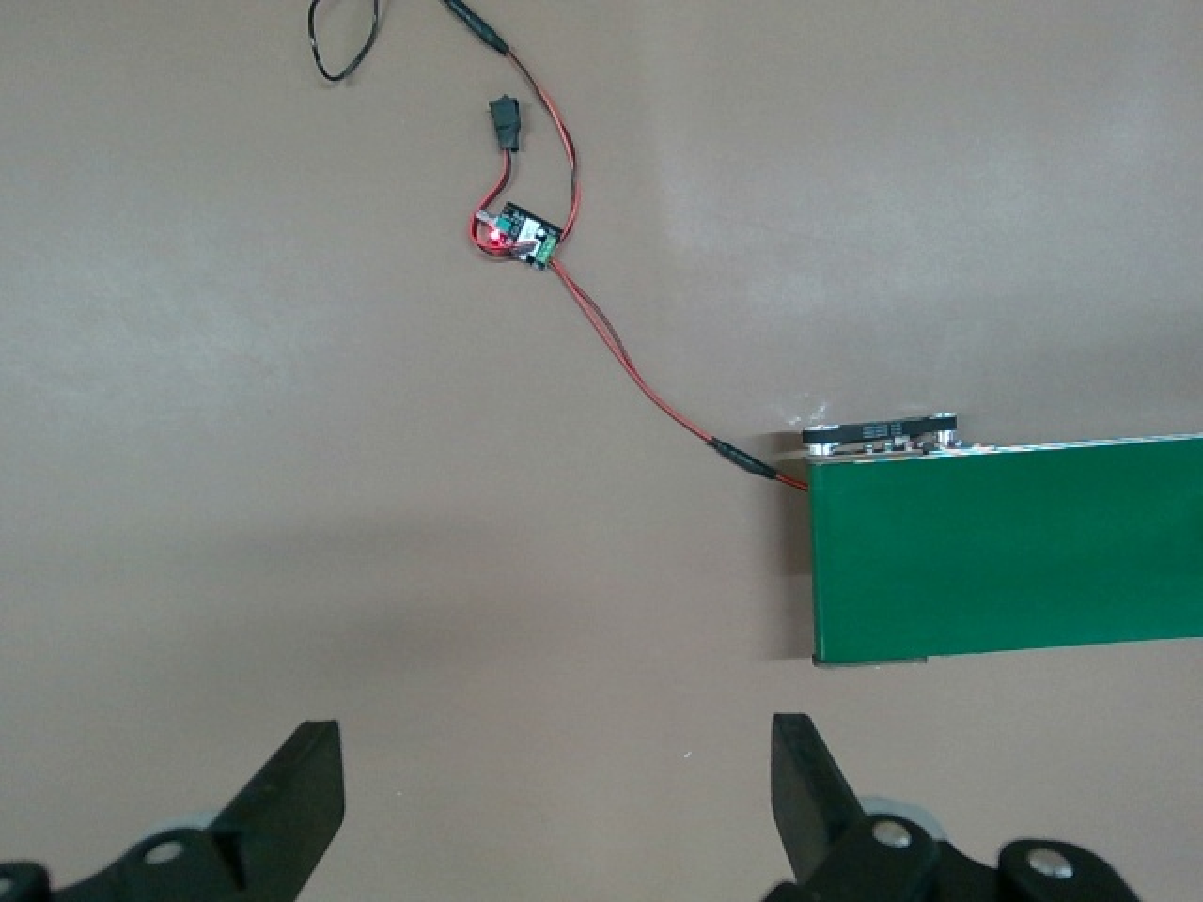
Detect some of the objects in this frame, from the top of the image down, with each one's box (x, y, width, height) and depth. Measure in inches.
black cable connector: [491, 96, 30, 56]; 21.5 in
small circuit board: [491, 203, 71, 68]; 22.0 in
small circuit board: [803, 413, 161, 46]; 21.4 in
green battery pack: [808, 434, 395, 231]; 20.5 in
black cable connector: [707, 438, 71, 43]; 23.0 in

